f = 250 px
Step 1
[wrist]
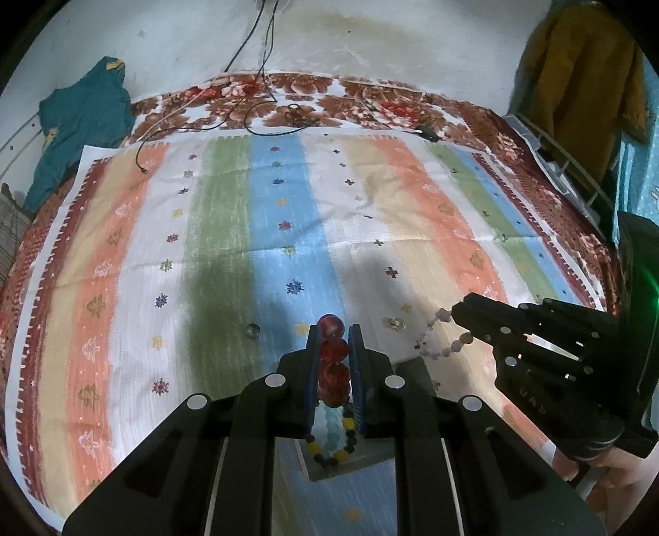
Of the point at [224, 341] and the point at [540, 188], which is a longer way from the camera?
The point at [540, 188].
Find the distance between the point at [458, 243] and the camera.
Approximately 440mm.
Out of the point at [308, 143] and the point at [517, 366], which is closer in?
The point at [517, 366].
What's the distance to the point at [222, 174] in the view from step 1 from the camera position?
Approximately 448mm.
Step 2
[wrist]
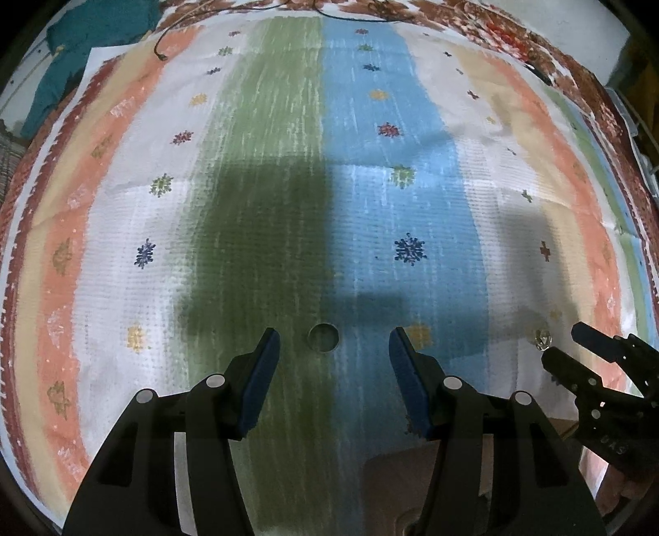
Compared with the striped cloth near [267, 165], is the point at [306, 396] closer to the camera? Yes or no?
Yes.
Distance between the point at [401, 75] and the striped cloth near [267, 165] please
Approximately 207mm.
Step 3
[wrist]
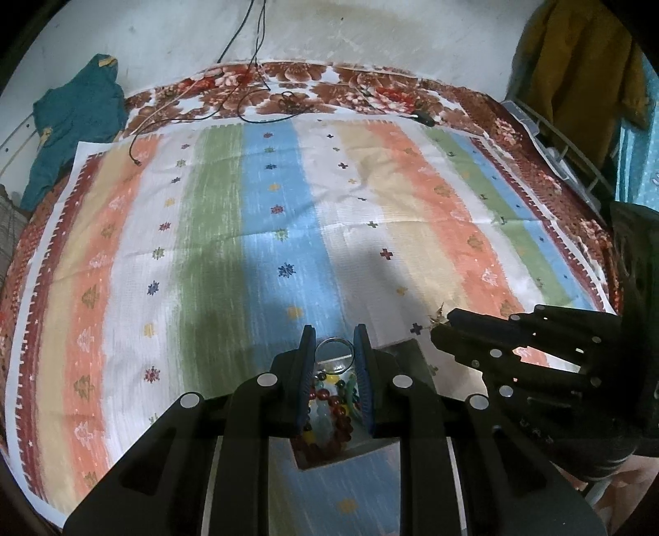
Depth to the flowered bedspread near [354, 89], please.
Approximately 685mm.
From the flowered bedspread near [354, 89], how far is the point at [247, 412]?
Approximately 906mm.
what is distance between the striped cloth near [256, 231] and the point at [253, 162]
Approximately 181mm.
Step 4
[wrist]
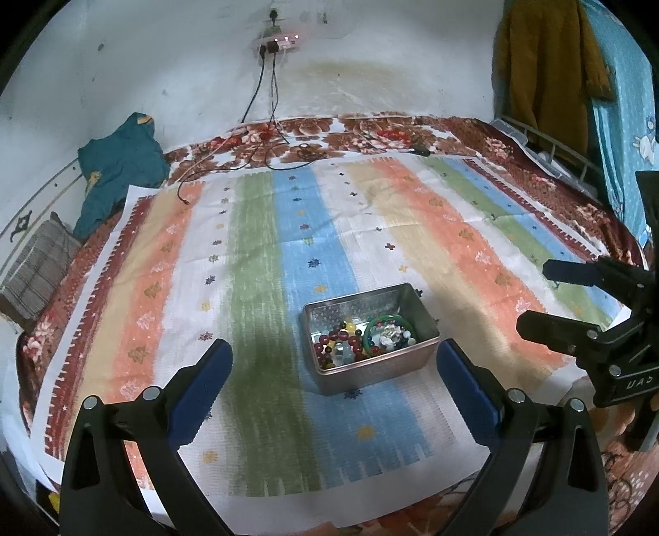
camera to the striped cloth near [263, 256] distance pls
Approximately 457mm.
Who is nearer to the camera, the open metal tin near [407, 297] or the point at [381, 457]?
The point at [381, 457].
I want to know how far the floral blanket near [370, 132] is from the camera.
Approximately 919mm.
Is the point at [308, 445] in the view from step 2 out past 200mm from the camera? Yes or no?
No.
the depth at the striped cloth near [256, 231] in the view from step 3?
Approximately 357mm.
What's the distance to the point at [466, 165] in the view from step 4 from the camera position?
Approximately 814mm.
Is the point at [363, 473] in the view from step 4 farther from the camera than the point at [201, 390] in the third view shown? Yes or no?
No.
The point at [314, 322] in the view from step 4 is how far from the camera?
Approximately 320mm.
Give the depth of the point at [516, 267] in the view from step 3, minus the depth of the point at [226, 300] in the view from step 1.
98mm.
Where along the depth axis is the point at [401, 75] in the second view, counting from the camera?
Approximately 227mm.
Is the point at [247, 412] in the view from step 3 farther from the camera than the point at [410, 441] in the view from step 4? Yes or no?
No.
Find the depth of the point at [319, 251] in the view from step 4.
Approximately 465mm.
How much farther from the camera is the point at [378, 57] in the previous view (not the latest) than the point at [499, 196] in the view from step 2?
529mm.
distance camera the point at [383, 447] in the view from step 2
Approximately 132mm.
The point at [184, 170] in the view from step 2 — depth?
Approximately 167mm.
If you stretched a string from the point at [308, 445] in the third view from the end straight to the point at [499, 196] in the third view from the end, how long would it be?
Approximately 245mm.
